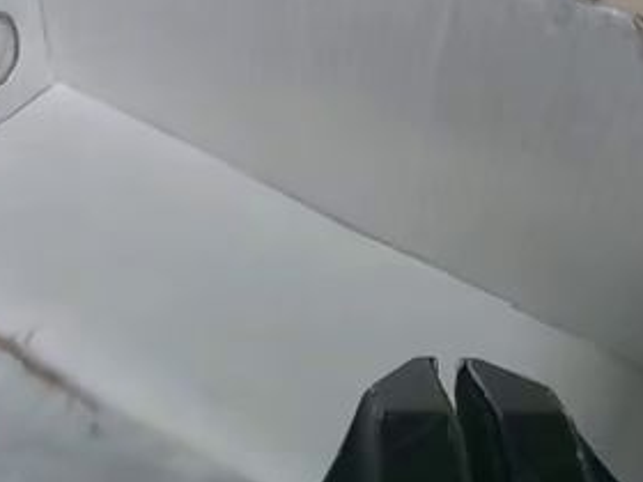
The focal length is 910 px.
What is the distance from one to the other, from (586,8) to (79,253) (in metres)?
0.130

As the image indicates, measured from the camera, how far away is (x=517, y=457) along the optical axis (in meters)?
0.069

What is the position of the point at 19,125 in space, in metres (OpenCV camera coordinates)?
(-0.082, -0.031, 0.255)

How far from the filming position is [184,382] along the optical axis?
202 millimetres

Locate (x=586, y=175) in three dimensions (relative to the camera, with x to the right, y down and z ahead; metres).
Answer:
(0.054, -0.013, 0.184)

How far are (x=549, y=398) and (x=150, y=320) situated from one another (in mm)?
146

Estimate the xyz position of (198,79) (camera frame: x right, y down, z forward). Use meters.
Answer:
(-0.031, -0.040, 0.236)

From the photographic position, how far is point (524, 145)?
190 mm

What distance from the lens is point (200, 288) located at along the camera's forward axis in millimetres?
221

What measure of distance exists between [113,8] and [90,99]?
35mm

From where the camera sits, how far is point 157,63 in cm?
23.9

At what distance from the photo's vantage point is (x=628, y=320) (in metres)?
0.196

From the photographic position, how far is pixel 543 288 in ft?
0.679

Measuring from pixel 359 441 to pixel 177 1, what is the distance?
169 mm

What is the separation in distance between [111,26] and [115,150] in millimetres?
32

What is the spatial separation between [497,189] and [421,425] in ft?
0.437

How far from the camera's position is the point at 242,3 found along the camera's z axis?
0.213 meters

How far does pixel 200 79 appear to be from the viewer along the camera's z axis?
0.235 meters
